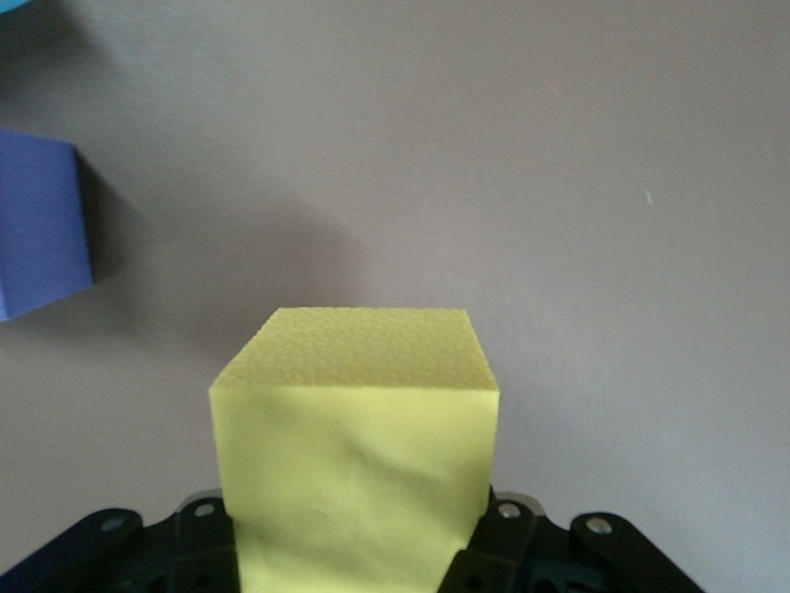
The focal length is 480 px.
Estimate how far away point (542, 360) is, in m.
0.251
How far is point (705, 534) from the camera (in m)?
0.295
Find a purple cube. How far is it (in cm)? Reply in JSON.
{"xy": [45, 260], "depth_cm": 17.2}
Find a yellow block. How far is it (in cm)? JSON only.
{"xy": [354, 414], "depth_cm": 10.2}
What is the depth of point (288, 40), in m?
0.200
